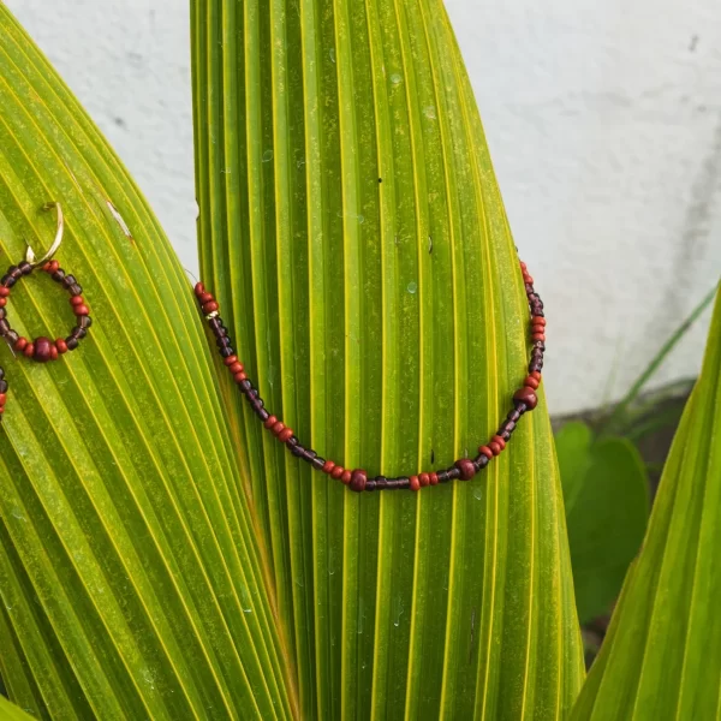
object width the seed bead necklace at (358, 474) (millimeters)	97
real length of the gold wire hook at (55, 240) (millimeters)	20
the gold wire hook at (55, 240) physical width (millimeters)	10
